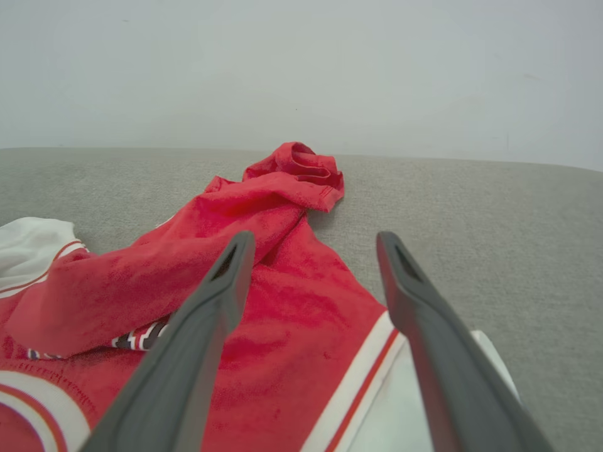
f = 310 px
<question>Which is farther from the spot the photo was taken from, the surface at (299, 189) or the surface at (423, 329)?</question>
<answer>the surface at (299, 189)</answer>
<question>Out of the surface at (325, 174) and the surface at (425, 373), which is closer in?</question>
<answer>the surface at (425, 373)</answer>
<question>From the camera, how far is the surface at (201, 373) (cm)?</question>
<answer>approximately 6.7 centimeters</answer>
